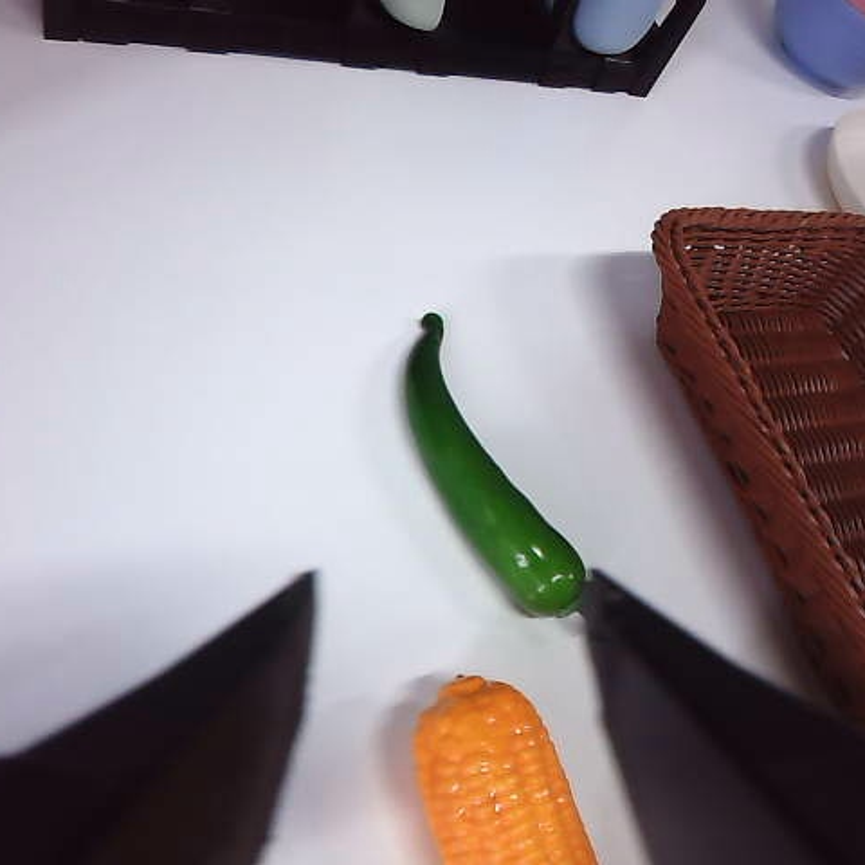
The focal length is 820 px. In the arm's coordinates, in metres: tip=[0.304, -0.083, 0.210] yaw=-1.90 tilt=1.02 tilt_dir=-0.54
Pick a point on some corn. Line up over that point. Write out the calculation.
Corn: pixel (496, 773)
Going straight down, the gripper lands at: (269, 827)
Gap right in the image ≈ 0.061 m
Gap up in the image ≈ 0.009 m
Image right, in the arm's axes = (cos(yaw), sin(yaw)) = (cos(-1.90), sin(-1.90)) = (-0.323, -0.946)
Image up, in the arm's axes = (-sin(yaw), cos(yaw)) = (0.946, -0.323)
Move = gap right × image right + gap up × image up = 0.061 × (-0.323, -0.946) + 0.009 × (0.946, -0.323) = (-0.011, -0.061) m
Goal = tip + move = (0.304, -0.083) + (-0.011, -0.061) = (0.293, -0.144) m
Distance to move = √((-0.011)² + (-0.061)²) = 0.062 m
Lined up before moving (within 0.02 m)? 0.062 ≥ 0.02, so no
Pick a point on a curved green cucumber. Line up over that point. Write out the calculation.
Curved green cucumber: pixel (478, 480)
Going straight down, the gripper lands at: (269, 827)
Gap right in the image ≈ 0.067 m
Gap up in the image ≈ 0.133 m
Image right, in the arm's axes = (cos(yaw), sin(yaw)) = (cos(-1.90), sin(-1.90)) = (-0.323, -0.946)
Image up, in the arm's axes = (-sin(yaw), cos(yaw)) = (0.946, -0.323)
Move = gap right × image right + gap up × image up = 0.067 × (-0.323, -0.946) + 0.133 × (0.946, -0.323) = (0.104, -0.106) m
Goal = tip + move = (0.304, -0.083) + (0.104, -0.106) = (0.408, -0.189) m
Distance to move = √(0.104² + (-0.106)²) = 0.148 m
Lined up before moving (within 0.02 m)? 0.148 ≥ 0.02, so no
